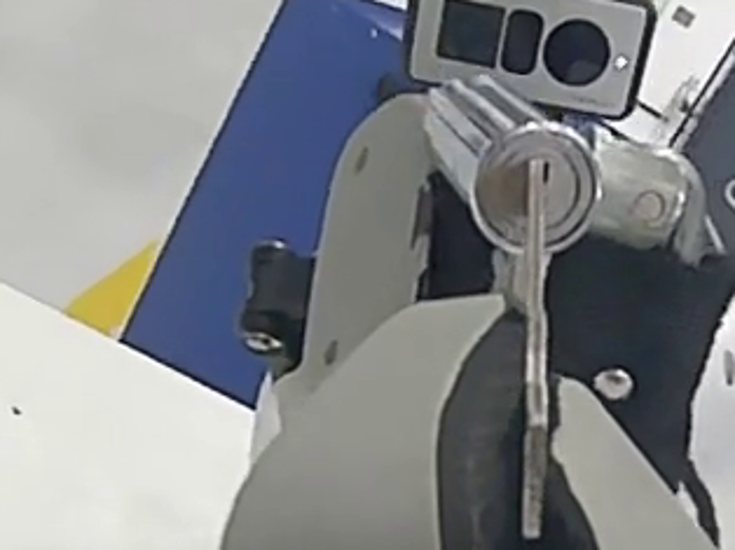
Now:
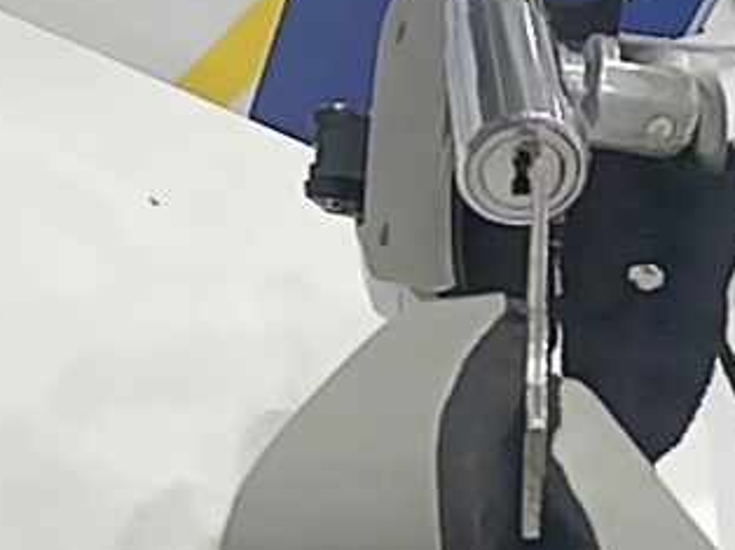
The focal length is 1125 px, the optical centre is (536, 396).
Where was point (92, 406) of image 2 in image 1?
out of view
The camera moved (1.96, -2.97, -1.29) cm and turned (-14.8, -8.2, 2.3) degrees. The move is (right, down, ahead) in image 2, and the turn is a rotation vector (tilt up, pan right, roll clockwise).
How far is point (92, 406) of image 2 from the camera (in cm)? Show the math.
Match in image 1: out of view, so can't triangulate
Estimated depth ~ 49.3 cm
